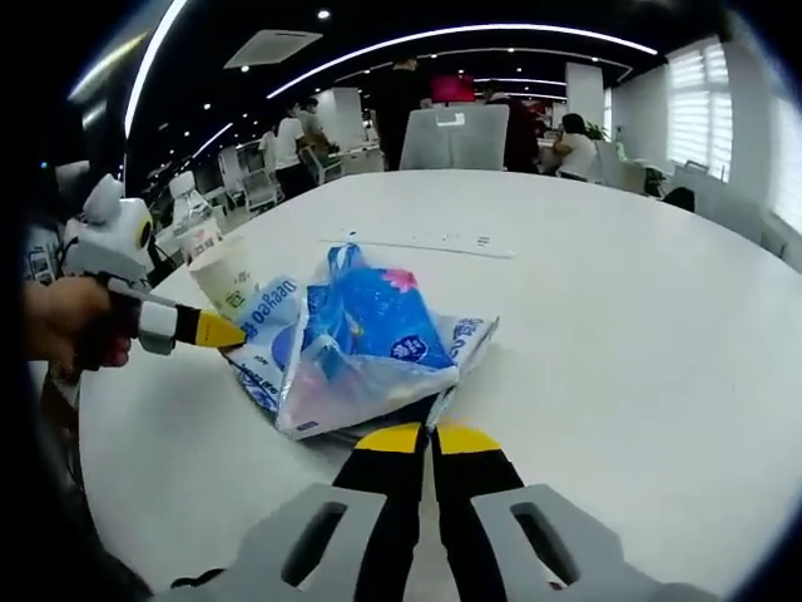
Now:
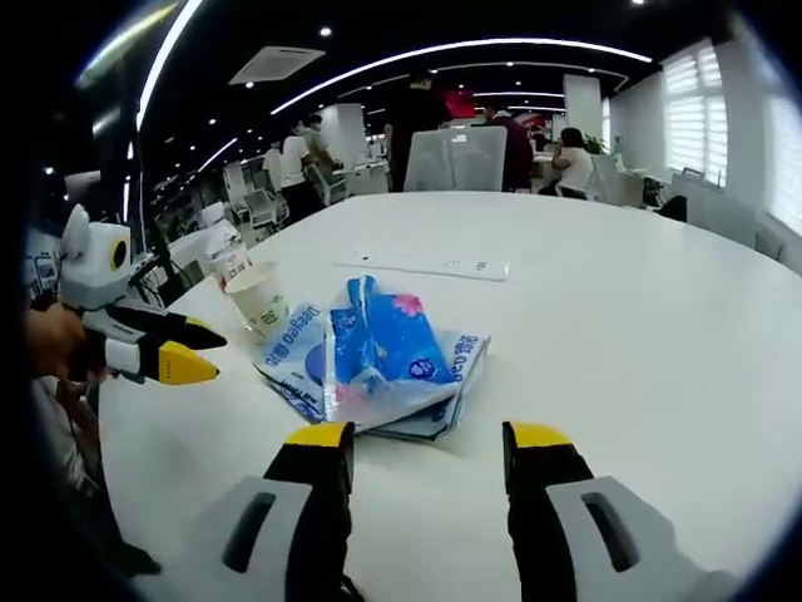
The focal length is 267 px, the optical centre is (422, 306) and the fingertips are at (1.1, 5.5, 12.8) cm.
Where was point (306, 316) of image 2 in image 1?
[280, 292]
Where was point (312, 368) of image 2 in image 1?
[278, 352]
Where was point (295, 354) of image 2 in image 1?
[263, 335]
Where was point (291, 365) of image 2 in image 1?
[256, 348]
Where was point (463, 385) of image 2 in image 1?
[460, 373]
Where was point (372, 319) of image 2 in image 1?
[350, 287]
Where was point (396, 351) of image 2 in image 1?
[377, 328]
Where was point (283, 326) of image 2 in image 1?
[253, 304]
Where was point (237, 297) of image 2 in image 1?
[200, 277]
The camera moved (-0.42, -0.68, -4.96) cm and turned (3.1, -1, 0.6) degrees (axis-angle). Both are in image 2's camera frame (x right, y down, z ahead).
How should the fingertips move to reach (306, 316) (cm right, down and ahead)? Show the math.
Same point in image 1: (280, 292)
Lens distortion: too large to triangulate
Depth ≈ 28.5 cm
Right of the camera ≈ -13.3 cm
Down from the camera ≈ 1.2 cm
From the fingertips = (right, down, depth) - fingertips = (-13.3, 1.2, 28.5) - (1.1, 5.5, 12.8) = (-14.4, -4.3, 15.7) cm
Between the fingers? no
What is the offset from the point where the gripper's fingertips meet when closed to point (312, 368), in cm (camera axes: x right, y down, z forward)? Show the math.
Same point in image 1: (278, 352)
Lens distortion: too large to triangulate
Depth ≈ 23.1 cm
Right of the camera ≈ -10.4 cm
Down from the camera ≈ 5.8 cm
From the fingertips = (right, down, depth) - fingertips = (-10.4, 5.8, 23.1) - (1.1, 5.5, 12.8) = (-11.5, 0.3, 10.3) cm
Between the fingers? no
